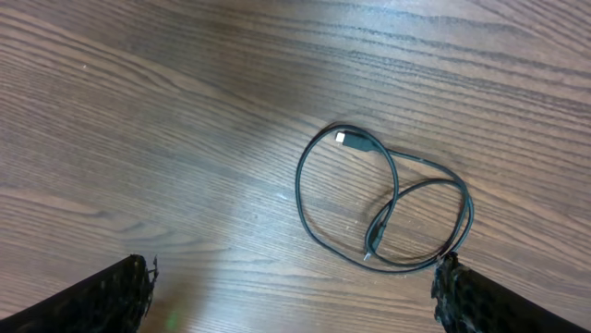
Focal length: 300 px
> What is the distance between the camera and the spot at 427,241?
approximately 313 mm
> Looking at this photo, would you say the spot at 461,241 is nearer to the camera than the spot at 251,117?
nope
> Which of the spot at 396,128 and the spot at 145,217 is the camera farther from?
the spot at 145,217
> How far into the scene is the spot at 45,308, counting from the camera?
approximately 62 mm
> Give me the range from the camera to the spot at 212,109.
approximately 251 mm
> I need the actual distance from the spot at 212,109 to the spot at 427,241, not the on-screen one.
approximately 250 mm
